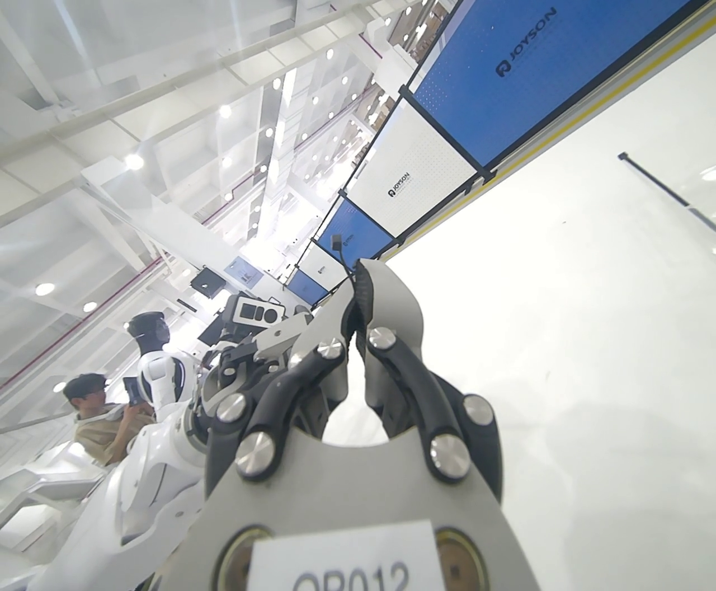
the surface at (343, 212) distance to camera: 3.313 metres
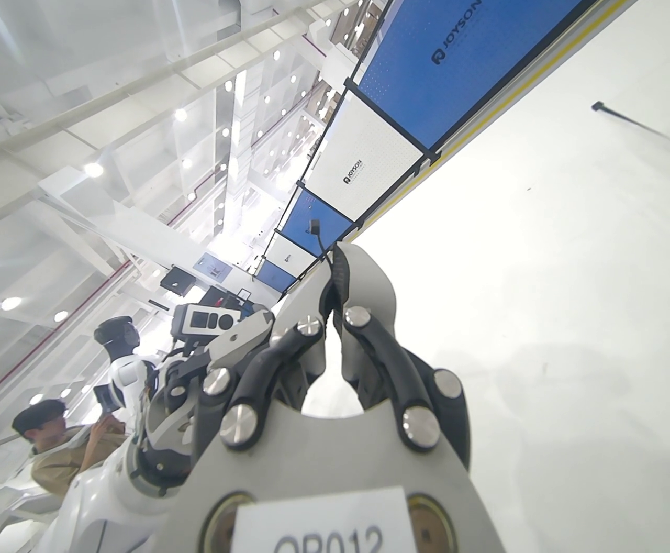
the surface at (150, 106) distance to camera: 5.199 metres
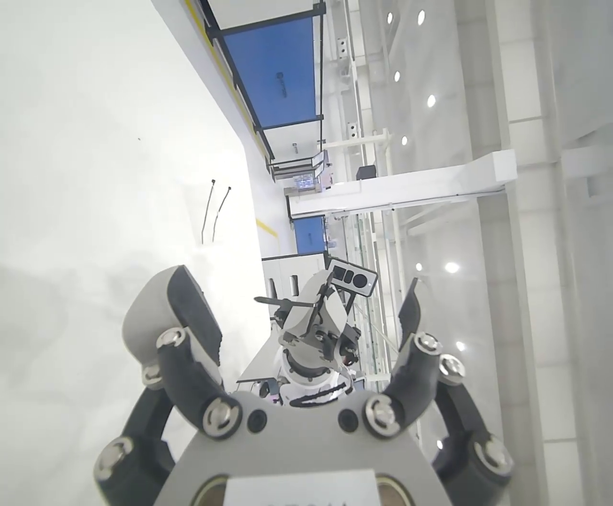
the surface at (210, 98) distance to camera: 0.432 metres
